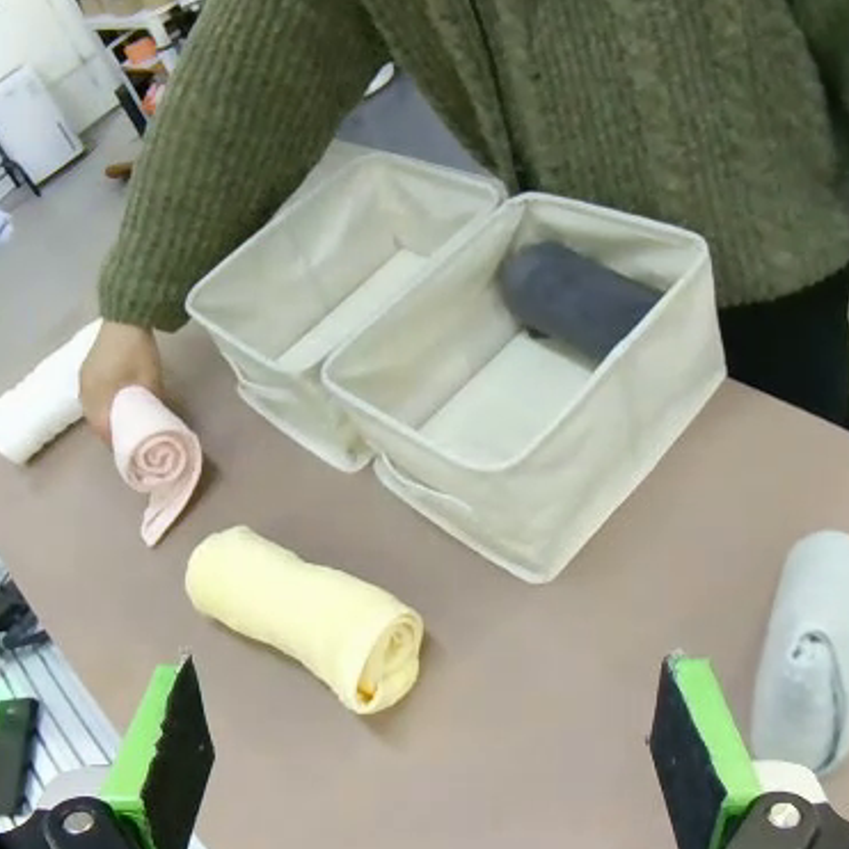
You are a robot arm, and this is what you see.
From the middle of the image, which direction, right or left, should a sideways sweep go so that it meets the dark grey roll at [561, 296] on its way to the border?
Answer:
right
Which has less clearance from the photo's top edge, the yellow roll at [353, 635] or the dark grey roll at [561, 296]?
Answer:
the dark grey roll
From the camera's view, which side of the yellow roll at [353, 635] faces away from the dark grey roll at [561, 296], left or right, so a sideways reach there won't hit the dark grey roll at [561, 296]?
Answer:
left
